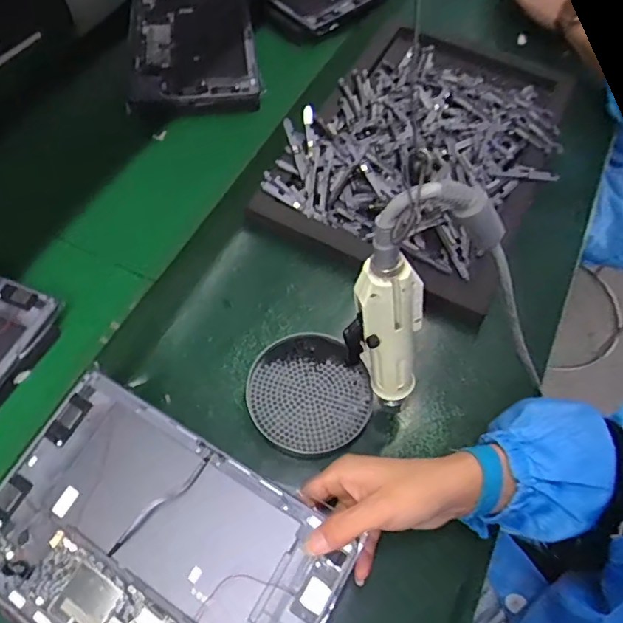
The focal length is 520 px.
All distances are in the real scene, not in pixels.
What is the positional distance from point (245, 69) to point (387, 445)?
0.51 m

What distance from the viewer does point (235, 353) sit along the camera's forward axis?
511mm

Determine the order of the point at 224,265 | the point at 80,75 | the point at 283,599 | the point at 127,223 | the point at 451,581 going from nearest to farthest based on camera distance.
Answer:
the point at 283,599 → the point at 451,581 → the point at 224,265 → the point at 127,223 → the point at 80,75

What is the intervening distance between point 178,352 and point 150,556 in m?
0.19

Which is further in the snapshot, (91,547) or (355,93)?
(355,93)

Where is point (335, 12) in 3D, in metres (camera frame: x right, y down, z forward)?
(0.034, -0.427, 0.748)

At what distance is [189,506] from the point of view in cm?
39.1

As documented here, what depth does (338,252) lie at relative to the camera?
0.54 m

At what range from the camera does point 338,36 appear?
2.365 feet

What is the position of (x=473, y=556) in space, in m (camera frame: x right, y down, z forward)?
(0.130, 0.197, 0.422)

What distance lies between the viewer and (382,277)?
32.4cm

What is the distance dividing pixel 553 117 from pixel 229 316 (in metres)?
0.45

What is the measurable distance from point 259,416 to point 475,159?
0.37 m

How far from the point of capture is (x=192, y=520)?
0.39 meters

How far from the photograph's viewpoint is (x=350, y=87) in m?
0.66

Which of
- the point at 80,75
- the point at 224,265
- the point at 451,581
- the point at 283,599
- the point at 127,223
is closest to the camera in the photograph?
the point at 283,599

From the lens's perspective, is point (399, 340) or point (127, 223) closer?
point (399, 340)

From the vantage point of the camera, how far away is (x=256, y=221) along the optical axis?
56.9 cm

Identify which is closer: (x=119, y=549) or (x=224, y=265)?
(x=119, y=549)

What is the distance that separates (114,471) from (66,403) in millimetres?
71

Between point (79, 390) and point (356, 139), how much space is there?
1.276 ft

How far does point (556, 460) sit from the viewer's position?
39.0cm

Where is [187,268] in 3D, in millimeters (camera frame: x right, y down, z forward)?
(-129, -45, 549)
